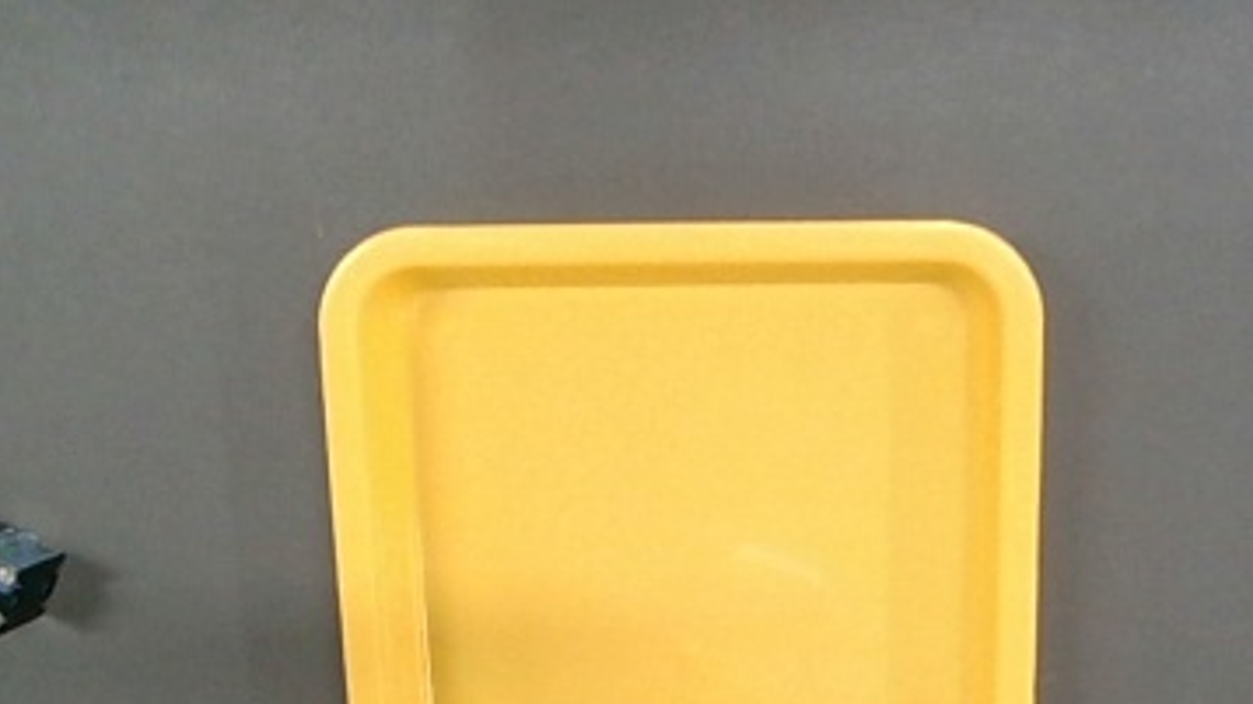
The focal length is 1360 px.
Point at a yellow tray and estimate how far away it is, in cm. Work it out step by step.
Position in the image: (684, 488)
Edge pixels: (344, 637), (1030, 637)
Apparent size = 1030 - 344 = 686 px
Real size: about 26.3 cm
Distance = focal length * real size / apparent size = 1360 * 26.3 / 686 = 52.1 cm
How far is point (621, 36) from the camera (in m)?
0.503
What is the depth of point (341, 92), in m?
0.510
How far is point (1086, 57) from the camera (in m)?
0.500
